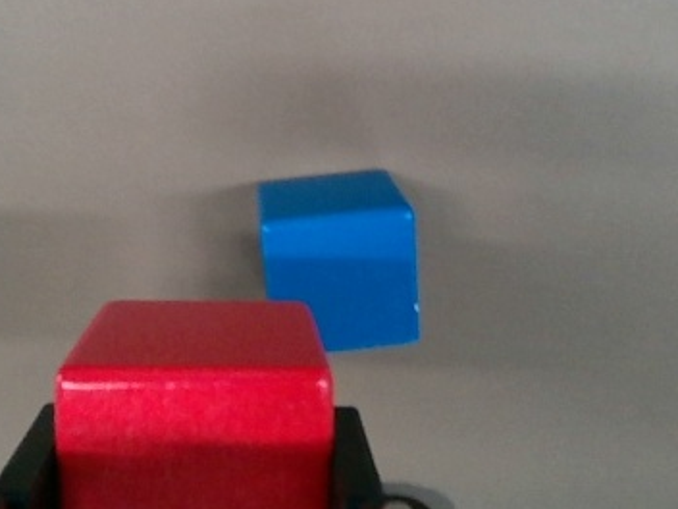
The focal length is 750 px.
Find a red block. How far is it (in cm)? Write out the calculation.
Pixel: (195, 484)
Edge pixels: (58, 464), (330, 464)
Size in the image = 330 - 58 = 272 px
Actual size: about 4.9 cm
Depth = focal length * actual size / size in the image = 750 * 4.9 / 272 = 13.5 cm
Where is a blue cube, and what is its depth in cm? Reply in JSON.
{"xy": [341, 257], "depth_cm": 24.2}
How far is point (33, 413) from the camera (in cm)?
30.8
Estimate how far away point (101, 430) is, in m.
0.134
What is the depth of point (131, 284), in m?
0.293
